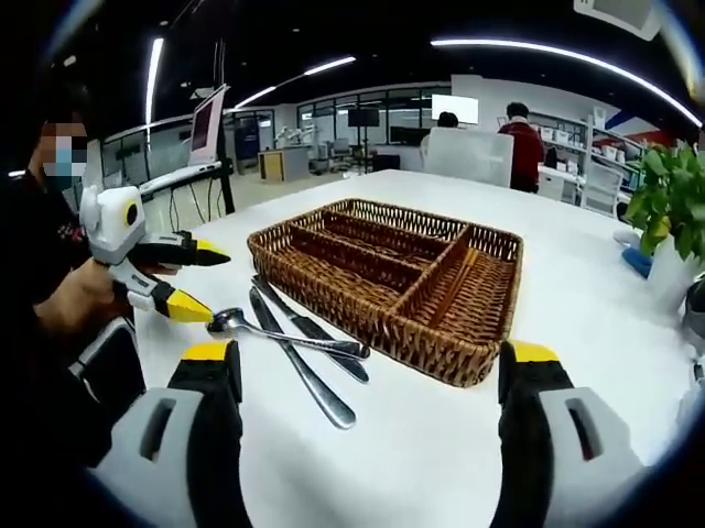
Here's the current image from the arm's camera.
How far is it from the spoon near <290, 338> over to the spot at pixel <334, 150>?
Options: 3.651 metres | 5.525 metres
5.525 metres
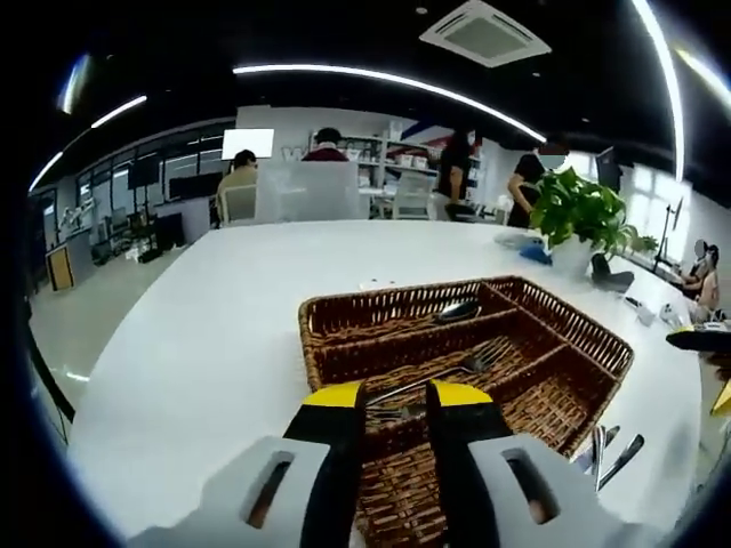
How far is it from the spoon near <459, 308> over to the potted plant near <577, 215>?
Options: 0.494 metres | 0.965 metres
0.494 metres
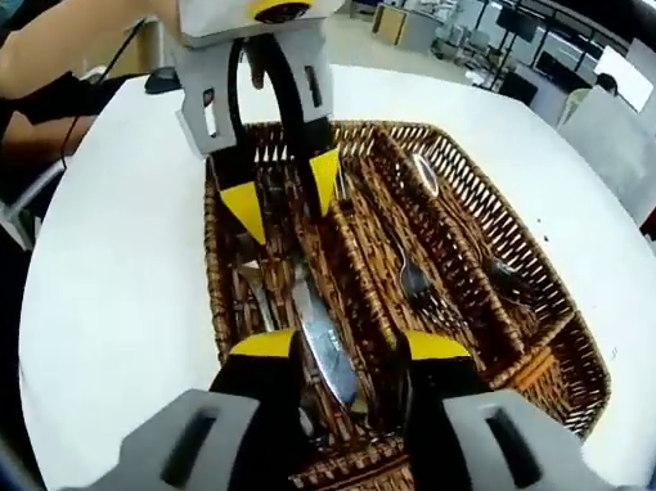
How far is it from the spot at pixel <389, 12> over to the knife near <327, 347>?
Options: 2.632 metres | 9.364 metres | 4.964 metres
4.964 metres
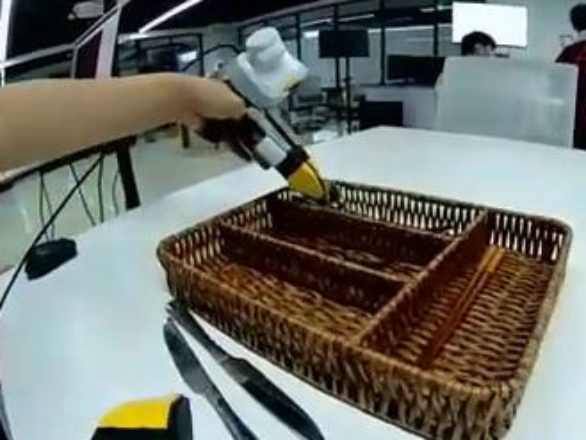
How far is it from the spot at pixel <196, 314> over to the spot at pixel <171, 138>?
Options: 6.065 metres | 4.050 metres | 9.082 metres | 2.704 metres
6.065 metres
